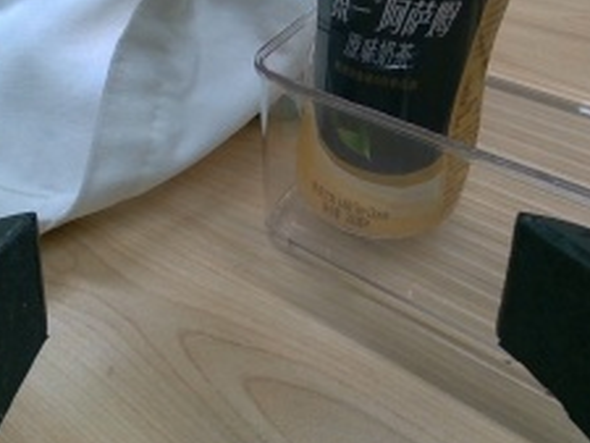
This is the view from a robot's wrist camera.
Query: Distance of the tray wall seen at column 350, row 153 from the lens in metres? Answer in JSON.
Result: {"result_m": 0.174}
Query: how far is it the tray wall seen at column 350, row 153 to the surface at column 308, row 284
(in metres) Answer in JSON.
Result: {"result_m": 0.059}
Query: Could you estimate how far the surface at column 103, row 344 is from the camera in metres? Answer in JSON.
Result: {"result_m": 0.192}
Query: What is the true 3D distance from the surface at column 103, row 344 to the surface at column 211, row 263 in metres? Answer in JSON.
Result: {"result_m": 0.050}
Query: Estimate depth: the surface at column 578, row 260. (in metres) Answer in JSON.
Result: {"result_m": 0.089}
Query: Is the surface at column 538, row 255 more in the foreground than the surface at column 211, row 263? Answer in JSON.
Result: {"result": true}
